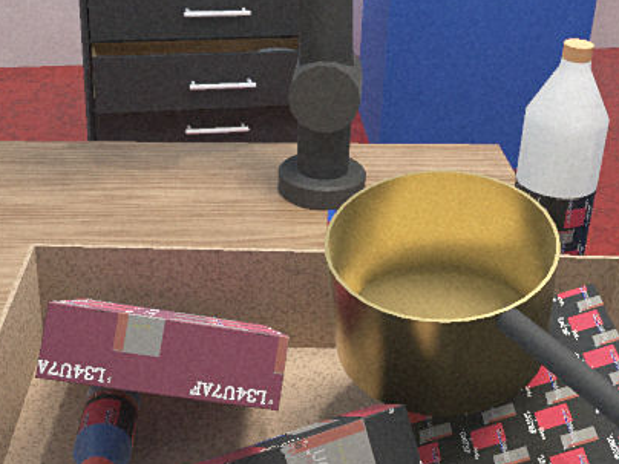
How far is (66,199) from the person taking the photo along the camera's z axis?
1.413 m

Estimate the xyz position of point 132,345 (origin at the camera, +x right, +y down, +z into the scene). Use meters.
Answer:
(-0.129, 0.083, 0.790)

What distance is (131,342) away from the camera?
2.592 ft

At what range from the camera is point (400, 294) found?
1.020 meters

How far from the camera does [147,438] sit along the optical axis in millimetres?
994

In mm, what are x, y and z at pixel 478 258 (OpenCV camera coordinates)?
(164, 25, 1029)

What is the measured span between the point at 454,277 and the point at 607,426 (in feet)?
0.773

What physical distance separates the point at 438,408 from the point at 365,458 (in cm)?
8.9

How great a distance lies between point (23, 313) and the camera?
1.024 m

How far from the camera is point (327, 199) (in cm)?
140.3

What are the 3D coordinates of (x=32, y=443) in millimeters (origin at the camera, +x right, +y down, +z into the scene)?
(-251, 192, 984)

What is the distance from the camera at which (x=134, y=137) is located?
2595 mm

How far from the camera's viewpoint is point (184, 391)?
0.792 metres

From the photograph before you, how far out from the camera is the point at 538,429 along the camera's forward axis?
0.875 meters
